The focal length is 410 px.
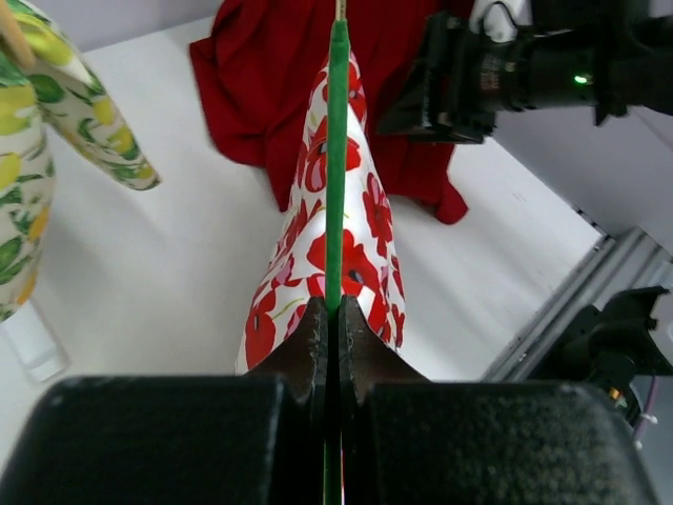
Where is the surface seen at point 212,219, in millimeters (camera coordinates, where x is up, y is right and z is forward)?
(40, -158, 509)

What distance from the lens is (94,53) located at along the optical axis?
602mm

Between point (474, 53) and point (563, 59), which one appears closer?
point (563, 59)

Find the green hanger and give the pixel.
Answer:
(337, 158)

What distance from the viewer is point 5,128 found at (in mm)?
169

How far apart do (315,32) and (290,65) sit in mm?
50

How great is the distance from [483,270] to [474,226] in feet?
0.233

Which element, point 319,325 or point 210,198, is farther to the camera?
point 210,198

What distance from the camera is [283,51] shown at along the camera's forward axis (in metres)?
0.504

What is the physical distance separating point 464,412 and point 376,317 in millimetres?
201

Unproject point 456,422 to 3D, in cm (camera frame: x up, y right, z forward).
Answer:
(-1.4, 0.9, 3.2)

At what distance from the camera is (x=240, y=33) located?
0.537 meters

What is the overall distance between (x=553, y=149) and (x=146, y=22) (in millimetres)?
699

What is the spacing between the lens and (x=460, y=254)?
568 mm

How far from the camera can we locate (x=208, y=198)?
522 mm

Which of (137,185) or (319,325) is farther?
(137,185)

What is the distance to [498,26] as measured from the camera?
33.5cm

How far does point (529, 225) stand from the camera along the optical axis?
622 millimetres
